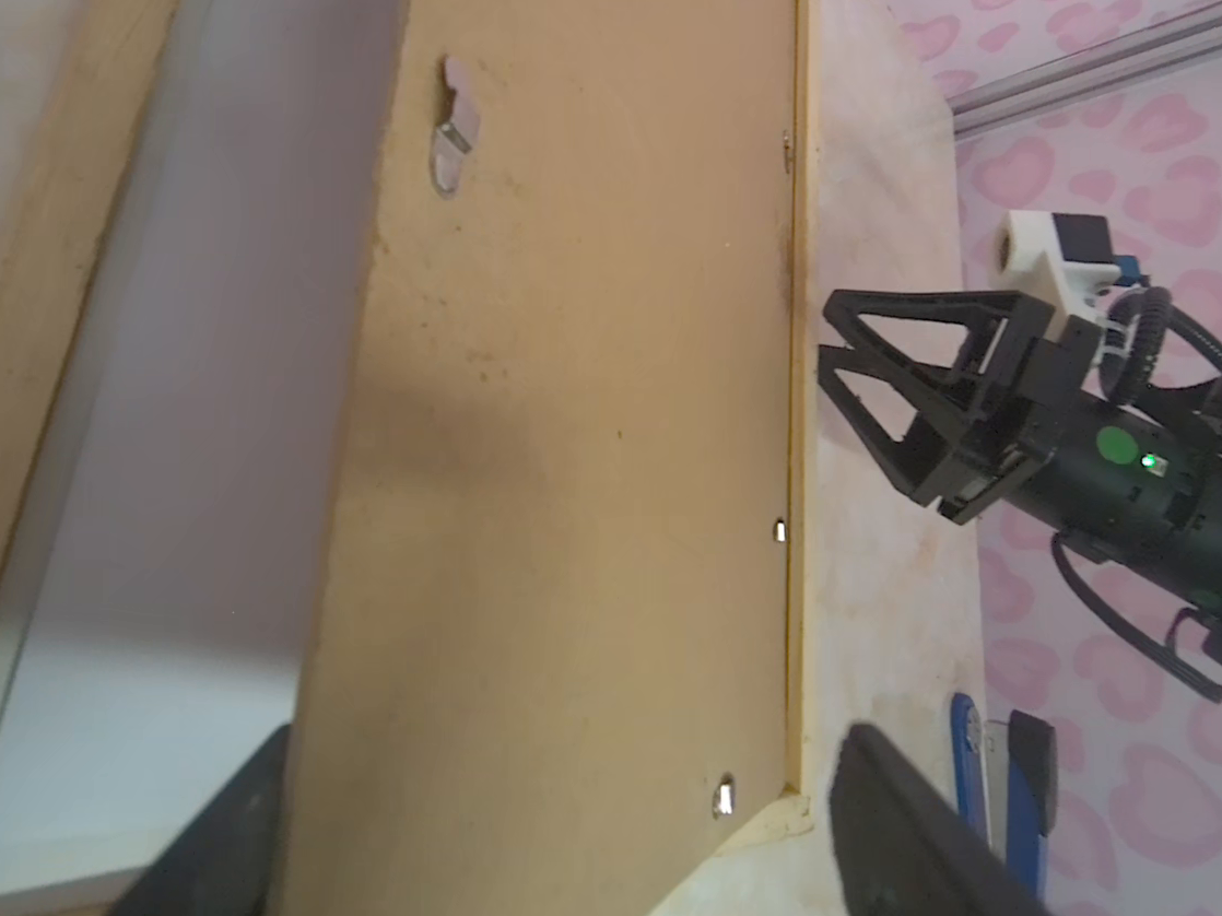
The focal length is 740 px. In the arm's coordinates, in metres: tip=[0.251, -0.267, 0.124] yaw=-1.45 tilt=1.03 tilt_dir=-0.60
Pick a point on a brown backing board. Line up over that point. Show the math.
Brown backing board: at (544, 680)
Spot straight below the gripper: (479, 752)
Offset right in the picture ≈ 0.020 m
Offset up in the picture ≈ 0.006 m
Picture right, in the arm's axes = (cos(yaw), sin(yaw)) = (cos(-1.45), sin(-1.45)) = (0.121, -0.993)
Picture up, in the arm's axes = (-sin(yaw), cos(yaw)) = (0.993, 0.121)
Move = offset right · picture right + offset up · picture up = 0.020 · (0.121, -0.993) + 0.006 · (0.993, 0.121) = (0.008, -0.019) m
New position = tip + move = (0.251, -0.267) + (0.008, -0.019) = (0.259, -0.286) m
Length of the move = √(0.008² + (-0.019)²) = 0.021 m
Already lined up (within 0.02 m)? 0.021 ≥ 0.02, so no
